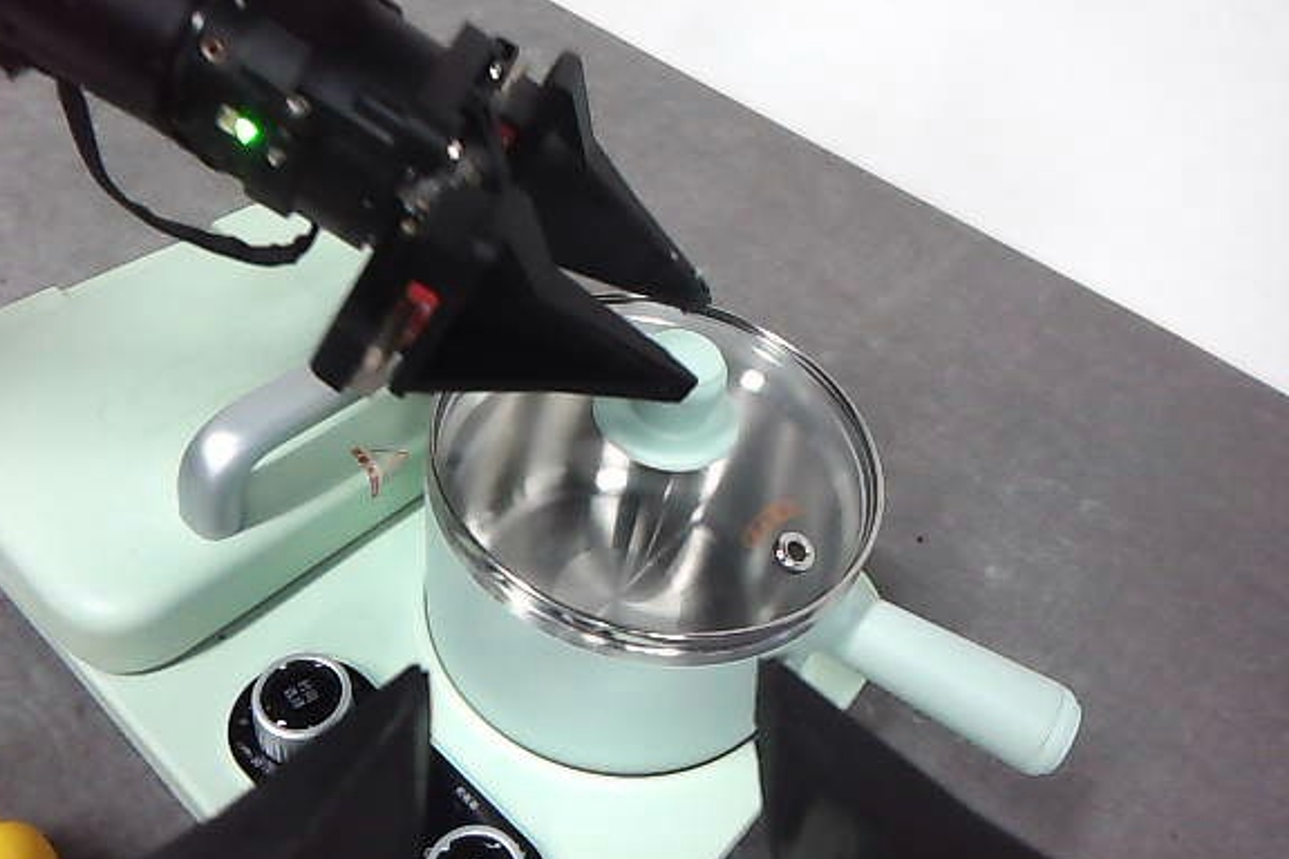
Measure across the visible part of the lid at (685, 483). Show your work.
Actual size: about 15.2 cm
Edges: (430, 448), (880, 510)
Apparent size = sqrt((880 - 430)^2 + (510 - 448)^2) = 454 px
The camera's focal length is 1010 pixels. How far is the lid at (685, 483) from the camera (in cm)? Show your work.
Depth = focal length * actual size / apparent size = 1010 * 15.2 / 454 = 33.8 cm
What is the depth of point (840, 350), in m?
0.62
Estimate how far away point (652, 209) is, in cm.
69.9
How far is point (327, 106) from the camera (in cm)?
24.6
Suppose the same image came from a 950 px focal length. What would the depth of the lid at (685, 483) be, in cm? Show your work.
Depth = focal length * actual size / apparent size = 950 * 15.2 / 454 = 31.8 cm
